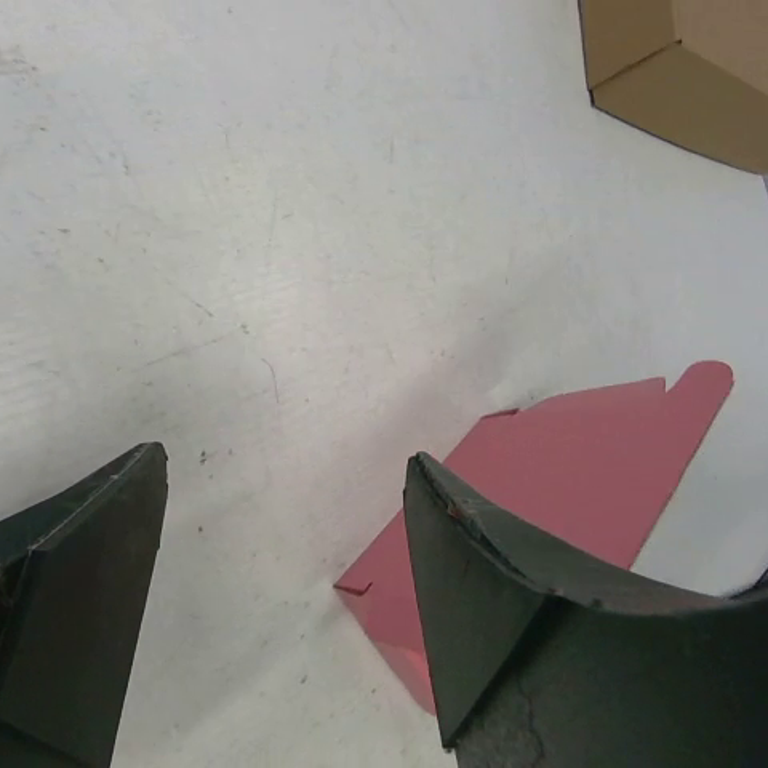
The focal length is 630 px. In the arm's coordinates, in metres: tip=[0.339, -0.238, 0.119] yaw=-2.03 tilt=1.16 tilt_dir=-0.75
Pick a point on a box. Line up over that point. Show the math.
Box: pixel (714, 76)
Spot straight below the gripper: (137, 478)
Gap right in the image ≈ 0.349 m
Gap up in the image ≈ 0.275 m
Image right, in the arm's axes = (cos(yaw), sin(yaw)) = (cos(-2.03), sin(-2.03)) = (-0.443, -0.896)
Image up, in the arm's axes = (-sin(yaw), cos(yaw)) = (0.896, -0.443)
Move = gap right * image right + gap up * image up = 0.349 * (-0.443, -0.896) + 0.275 * (0.896, -0.443) = (0.092, -0.435) m
Goal = tip + move = (0.339, -0.238) + (0.092, -0.435) = (0.431, -0.673) m
Length of the move = sqrt(0.092^2 + (-0.435)^2) = 0.445 m
Lined up before moving (within 0.02 m)? 0.445 >= 0.02, so no
